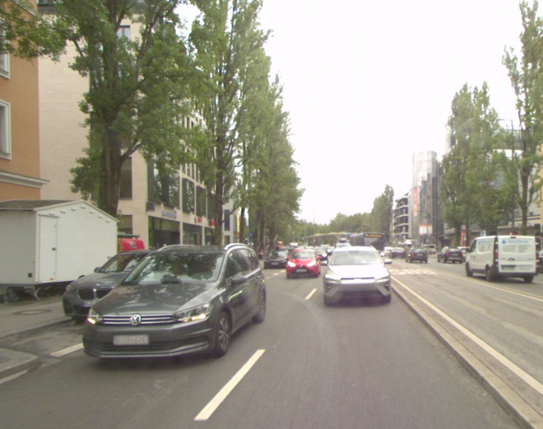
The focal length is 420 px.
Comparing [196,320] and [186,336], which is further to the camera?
[196,320]

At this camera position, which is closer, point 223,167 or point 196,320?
point 196,320

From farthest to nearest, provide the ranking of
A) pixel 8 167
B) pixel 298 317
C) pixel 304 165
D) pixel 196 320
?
pixel 304 165
pixel 8 167
pixel 298 317
pixel 196 320

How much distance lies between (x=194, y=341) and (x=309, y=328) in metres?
3.53

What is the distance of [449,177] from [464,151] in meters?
4.28

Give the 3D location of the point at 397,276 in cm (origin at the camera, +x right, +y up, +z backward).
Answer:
(620, -298, -1939)

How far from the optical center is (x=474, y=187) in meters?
53.7

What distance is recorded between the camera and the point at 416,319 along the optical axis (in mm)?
8372

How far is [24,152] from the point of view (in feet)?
77.4

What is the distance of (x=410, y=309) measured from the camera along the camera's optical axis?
963 centimetres

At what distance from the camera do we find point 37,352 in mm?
7966

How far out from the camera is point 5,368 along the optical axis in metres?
6.61

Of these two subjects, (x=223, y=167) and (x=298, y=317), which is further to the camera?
(x=223, y=167)

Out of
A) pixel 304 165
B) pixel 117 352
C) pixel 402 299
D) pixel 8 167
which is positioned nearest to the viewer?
pixel 117 352

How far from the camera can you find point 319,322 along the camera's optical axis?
9120 mm

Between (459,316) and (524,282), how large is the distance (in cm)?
1081

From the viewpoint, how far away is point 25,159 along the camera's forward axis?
23.6m

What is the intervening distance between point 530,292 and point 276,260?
20476 mm

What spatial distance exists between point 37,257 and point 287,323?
8.13 meters

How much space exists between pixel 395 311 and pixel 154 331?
6.37 metres

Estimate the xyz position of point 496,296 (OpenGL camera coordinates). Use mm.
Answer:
(6548, -2368, -11126)

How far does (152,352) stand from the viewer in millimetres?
5462

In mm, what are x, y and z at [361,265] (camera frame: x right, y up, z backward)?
(2755, -1507, -12115)
